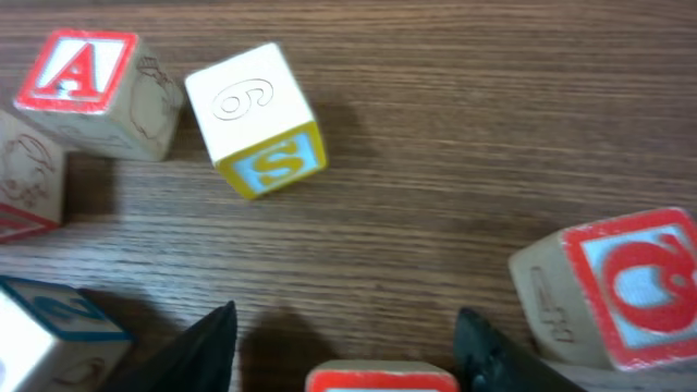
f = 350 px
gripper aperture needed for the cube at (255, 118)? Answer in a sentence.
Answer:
The cube at (255, 118) has a width of 0.030 meters.
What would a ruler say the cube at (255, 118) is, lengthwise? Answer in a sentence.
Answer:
End to end, the cube at (255, 118) spans about 0.041 meters.
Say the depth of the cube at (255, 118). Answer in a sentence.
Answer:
The estimated depth of the cube at (255, 118) from the camera is 0.098 meters.
